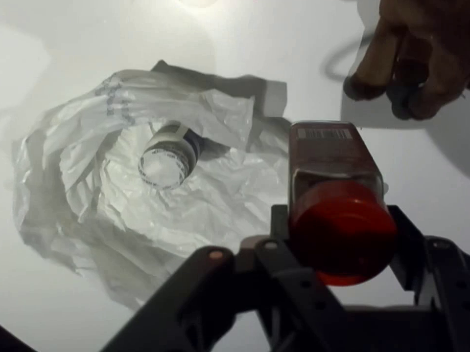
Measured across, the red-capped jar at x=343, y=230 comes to 4.1cm.
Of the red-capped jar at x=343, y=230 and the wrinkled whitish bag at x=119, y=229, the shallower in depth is the red-capped jar.
